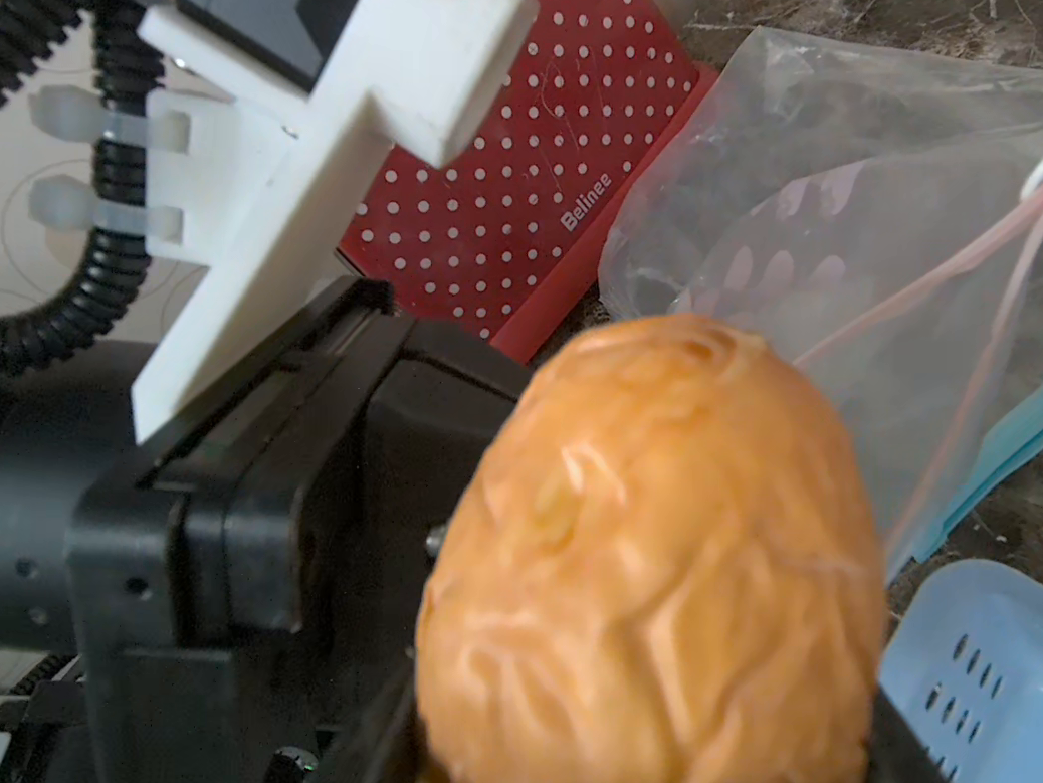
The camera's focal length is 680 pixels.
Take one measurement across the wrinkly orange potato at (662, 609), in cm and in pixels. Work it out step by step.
Physical span ≈ 5.1 cm
Edges: (422, 609), (884, 609)
Apparent span = 884 - 422 = 462 px
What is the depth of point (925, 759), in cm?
7.1
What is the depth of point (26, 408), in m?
0.119
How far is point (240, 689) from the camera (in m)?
0.094
